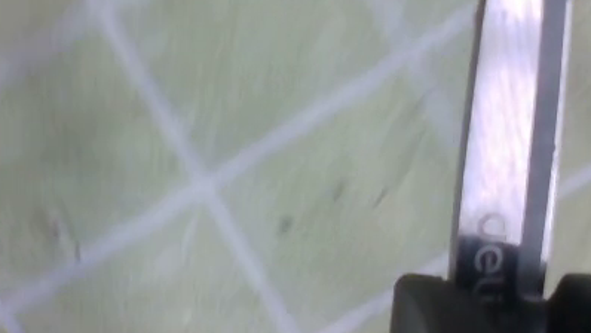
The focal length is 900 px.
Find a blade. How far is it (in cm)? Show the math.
Pixel: (521, 36)
Edge pixels: (473, 45), (566, 55)
Apparent size = √((566 - 473)² + (55 - 45)²) = 94 px
Physical size ≈ 1.1 cm
Distance from the camera = focal length · physical size / apparent size = 900 · 1.1 / 94 = 10.5 cm
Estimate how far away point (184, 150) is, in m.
0.183
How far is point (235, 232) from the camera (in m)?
0.185
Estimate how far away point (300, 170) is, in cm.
18.4
